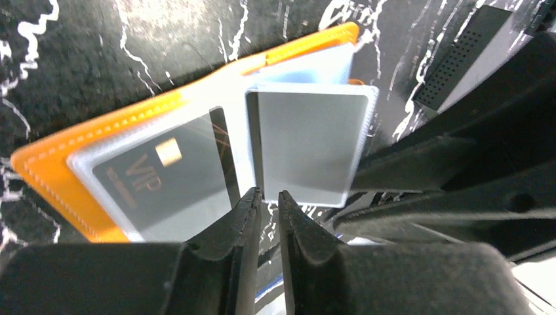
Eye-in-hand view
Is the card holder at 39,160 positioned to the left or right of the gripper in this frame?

Left.

